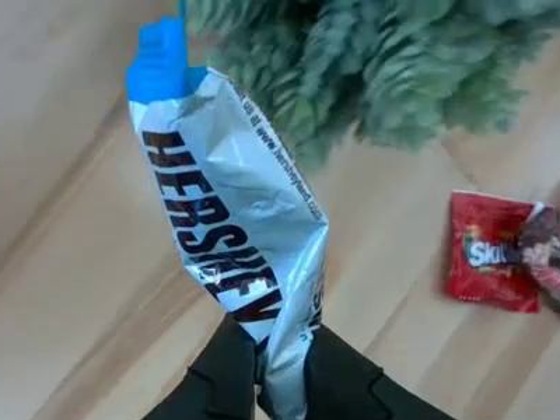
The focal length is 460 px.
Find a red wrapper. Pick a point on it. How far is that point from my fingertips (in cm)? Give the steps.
Where the fingertips would meet: at (274, 335), depth ≈ 11.0 cm
Red wrapper: at (487, 279), depth ≈ 27.7 cm
Forward = object depth - fingertip depth = 27.7 - 11.0 = 16.7 cm
Right of the fingertips ≈ 14.7 cm
Down from the fingertips ≈ -0.5 cm
Total distance = sqrt(forward^2 + right^2 + down^2) = sqrt(16.7^2 + 14.7^2 + (-0.5)^2) = 22.3 cm
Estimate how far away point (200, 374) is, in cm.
7.4
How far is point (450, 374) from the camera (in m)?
0.287
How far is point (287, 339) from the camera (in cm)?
8.8
